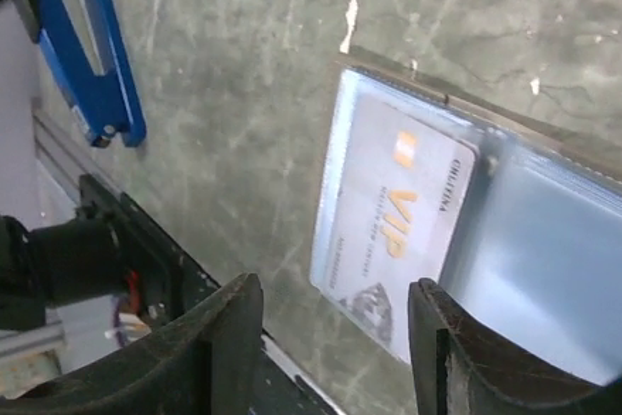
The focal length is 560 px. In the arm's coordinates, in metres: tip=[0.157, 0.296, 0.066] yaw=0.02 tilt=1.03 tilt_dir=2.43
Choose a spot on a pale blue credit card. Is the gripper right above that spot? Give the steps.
Pale blue credit card: at (388, 230)
Where the gripper would land: (459, 249)
Error right in the image ≈ -0.031 m
Error up in the image ≈ 0.000 m
Image right, in the arm's axes = (cos(yaw), sin(yaw)) = (cos(0.02), sin(0.02)) = (1.000, 0.020)
Image up, in the arm's axes = (-sin(yaw), cos(yaw)) = (-0.020, 1.000)
Move = error right × image right + error up × image up = -0.031 × (1.000, 0.020) + 0.000 × (-0.020, 1.000) = (-0.031, -0.001) m
New position = tip + move = (0.157, 0.296) + (-0.031, -0.001) = (0.126, 0.295) m
Distance to move = √((-0.031)² + (-0.001)²) = 0.031 m
Lined up (within 0.02 m)? 0.031 ≥ 0.02, so no
